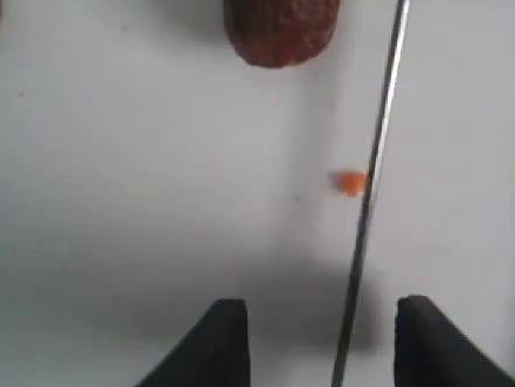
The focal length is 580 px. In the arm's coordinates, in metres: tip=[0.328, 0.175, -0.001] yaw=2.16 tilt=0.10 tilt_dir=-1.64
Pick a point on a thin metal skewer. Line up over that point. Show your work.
Thin metal skewer: at (339, 361)
Going straight down, the gripper lands at: (326, 316)
Gap right in the picture ≈ 0.004 m
Gap up in the picture ≈ -0.011 m
Picture right, in the arm's axes = (cos(yaw), sin(yaw)) = (cos(2.16), sin(2.16)) = (-0.556, 0.831)
Picture up, in the arm's axes = (-sin(yaw), cos(yaw)) = (-0.831, -0.556)
Move = gap right · picture right + gap up · picture up = 0.004 · (-0.556, 0.831) + (-0.011) · (-0.831, -0.556) = (0.007, 0.009) m
Goal = tip + move = (0.328, 0.175) + (0.007, 0.009) = (0.335, 0.184) m
Distance to move = √(0.007² + 0.009²) = 0.011 m
Lined up already (within 0.02 m)? 0.011 < 0.02, so yes
